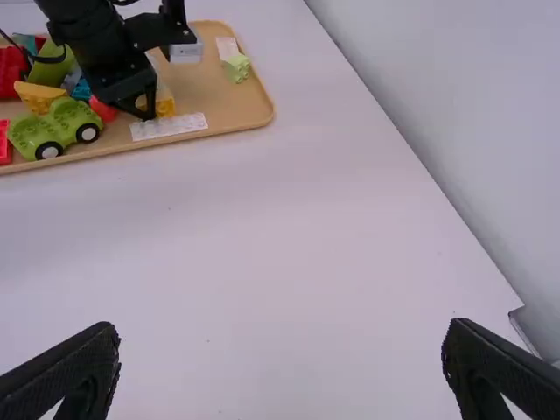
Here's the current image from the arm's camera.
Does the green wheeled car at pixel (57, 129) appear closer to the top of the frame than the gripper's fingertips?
yes
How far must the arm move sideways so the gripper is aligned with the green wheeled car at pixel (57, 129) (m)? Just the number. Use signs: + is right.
-0.264
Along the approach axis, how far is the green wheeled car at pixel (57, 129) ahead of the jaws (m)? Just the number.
0.330
